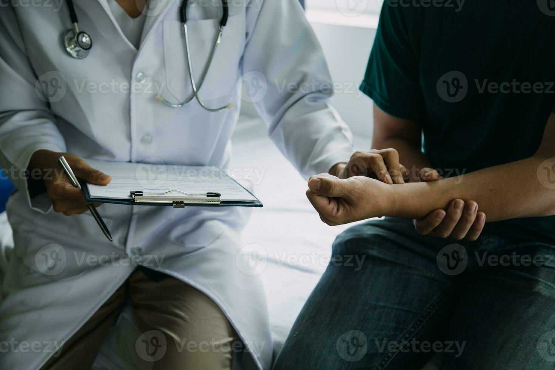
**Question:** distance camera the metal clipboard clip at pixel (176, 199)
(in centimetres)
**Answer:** 91.9 cm

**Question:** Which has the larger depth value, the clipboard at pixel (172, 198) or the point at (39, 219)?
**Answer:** the point at (39, 219)

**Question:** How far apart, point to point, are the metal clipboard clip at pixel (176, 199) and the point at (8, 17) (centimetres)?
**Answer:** 39.1 cm

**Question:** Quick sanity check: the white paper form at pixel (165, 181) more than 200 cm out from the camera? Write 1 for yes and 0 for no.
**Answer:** 0

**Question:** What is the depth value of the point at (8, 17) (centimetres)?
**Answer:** 106.2 cm

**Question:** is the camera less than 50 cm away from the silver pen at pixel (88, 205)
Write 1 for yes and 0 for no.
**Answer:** 0

